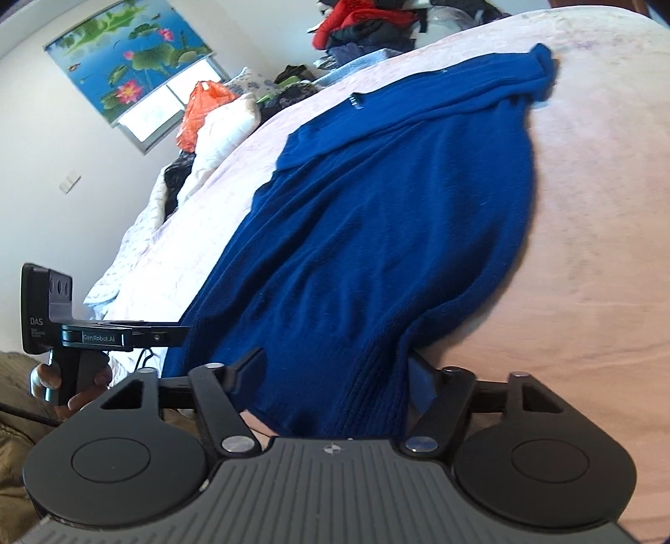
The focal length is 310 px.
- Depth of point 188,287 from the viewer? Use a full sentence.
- The distance from the camera to point 188,287 is 16.8 in.
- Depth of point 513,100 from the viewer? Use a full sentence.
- The distance from the camera to point 513,100 is 9.3 in.
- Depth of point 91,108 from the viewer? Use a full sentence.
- The distance from the camera to point 91,108 is 62.6 in.
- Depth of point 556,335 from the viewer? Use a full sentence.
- The distance from the camera to point 556,335 is 4.6 in.
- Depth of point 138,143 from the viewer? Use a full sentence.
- The distance from the camera to point 138,143 is 76.9 in.
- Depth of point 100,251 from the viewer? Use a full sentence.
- The distance from the camera to point 100,251 is 71.7 in.
